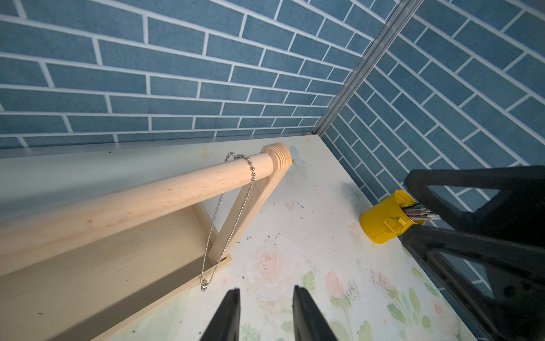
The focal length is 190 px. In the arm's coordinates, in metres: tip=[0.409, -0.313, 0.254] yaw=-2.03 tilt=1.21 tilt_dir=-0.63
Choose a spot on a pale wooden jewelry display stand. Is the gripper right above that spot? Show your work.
Pale wooden jewelry display stand: at (123, 229)
Going straight down, the gripper lands at: (194, 333)
Error right in the image ≈ -0.071 m
Error up in the image ≈ 0.020 m
Image right, in the arm's axes = (cos(yaw), sin(yaw)) = (cos(-2.03), sin(-2.03)) = (-0.443, -0.896)
Image up, in the arm's axes = (-sin(yaw), cos(yaw)) = (0.896, -0.443)
Move = error right × image right + error up × image up = -0.071 × (-0.443, -0.896) + 0.020 × (0.896, -0.443) = (0.049, 0.055) m
New position = tip + move = (0.409, -0.313) + (0.049, 0.055) = (0.458, -0.258) m
Distance to move = √(0.049² + 0.055²) = 0.074 m
Lined up (within 0.02 m)? 0.074 ≥ 0.02, so no
